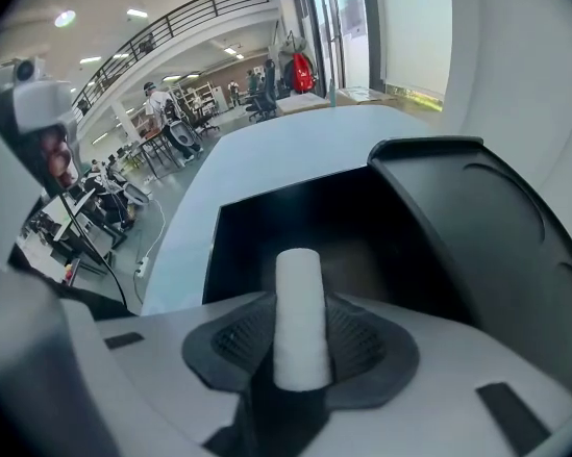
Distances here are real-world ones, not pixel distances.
the spot at (375, 270) distance from the spot at (188, 233) = 242 mm
the spot at (265, 81) distance from the spot at (156, 185) = 2810 mm
the spot at (234, 164) distance from the spot at (342, 141) = 227 mm
depth to the spot at (342, 141) = 277 mm
the spot at (234, 164) distance to camera = 310 mm
nearer the camera, the spot at (440, 208) or the spot at (188, 233) = The spot at (440, 208)
front-most of the spot at (156, 185), the spot at (375, 270) = The spot at (375, 270)
depth reading for the spot at (265, 81) = 2164 mm
